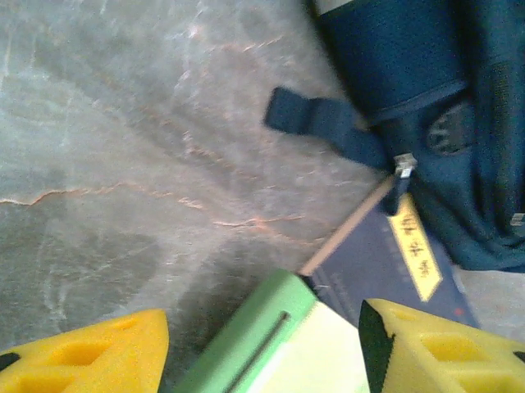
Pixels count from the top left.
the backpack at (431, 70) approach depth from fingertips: 14 centimetres
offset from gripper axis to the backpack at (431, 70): right: 10 centimetres; up: 6 centimetres
